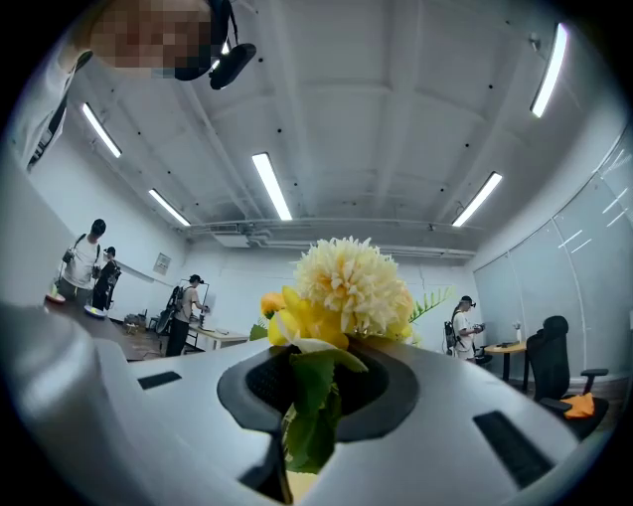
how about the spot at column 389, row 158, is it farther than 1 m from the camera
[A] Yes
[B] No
A
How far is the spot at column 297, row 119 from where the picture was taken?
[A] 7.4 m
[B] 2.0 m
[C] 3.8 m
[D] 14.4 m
B
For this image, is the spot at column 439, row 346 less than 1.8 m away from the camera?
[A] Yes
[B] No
B
